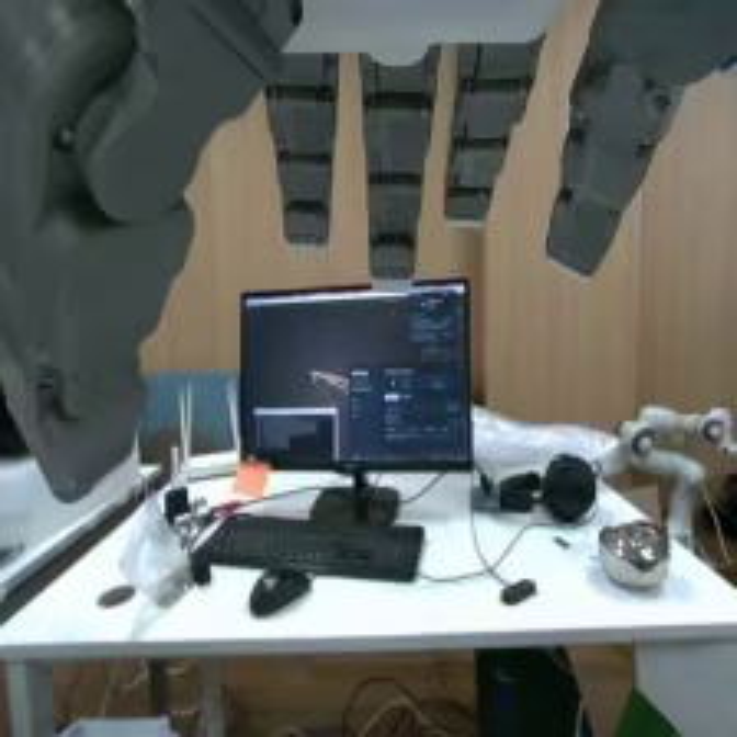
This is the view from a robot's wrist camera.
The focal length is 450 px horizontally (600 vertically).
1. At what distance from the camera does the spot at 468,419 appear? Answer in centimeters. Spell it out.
one hundred one centimetres
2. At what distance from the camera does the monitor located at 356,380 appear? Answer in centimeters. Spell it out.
one hundred five centimetres
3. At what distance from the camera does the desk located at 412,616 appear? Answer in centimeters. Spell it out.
seventy-two centimetres
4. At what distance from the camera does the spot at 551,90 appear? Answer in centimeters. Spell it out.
two hundred forty centimetres
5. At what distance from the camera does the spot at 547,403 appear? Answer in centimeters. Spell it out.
two hundred fifty-one centimetres
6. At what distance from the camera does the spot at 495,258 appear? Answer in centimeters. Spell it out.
two hundred forty-six centimetres
